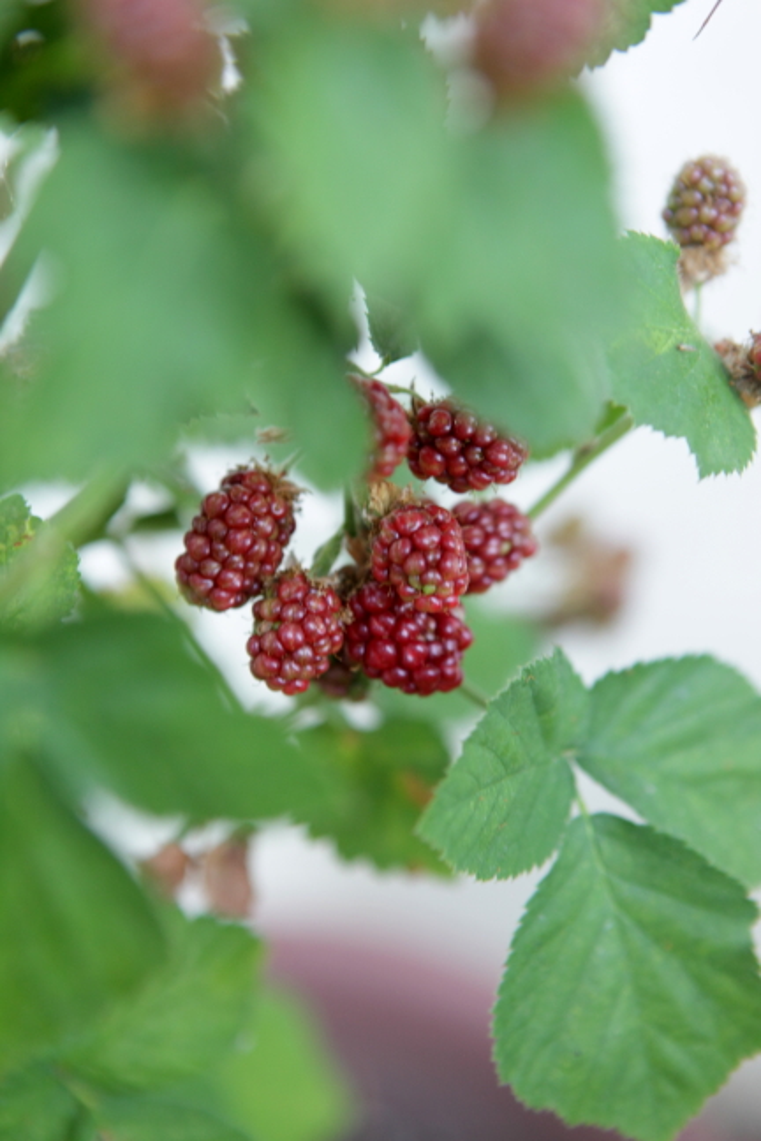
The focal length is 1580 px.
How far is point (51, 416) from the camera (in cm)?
15.9
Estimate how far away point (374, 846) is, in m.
0.36
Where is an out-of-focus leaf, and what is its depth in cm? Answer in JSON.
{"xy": [175, 1011], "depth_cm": 28.6}
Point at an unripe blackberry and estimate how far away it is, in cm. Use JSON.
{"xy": [236, 539], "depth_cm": 23.4}
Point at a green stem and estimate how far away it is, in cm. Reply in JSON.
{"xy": [583, 462], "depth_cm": 28.1}
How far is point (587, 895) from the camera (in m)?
0.28
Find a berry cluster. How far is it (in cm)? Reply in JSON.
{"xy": [388, 557], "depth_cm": 23.3}
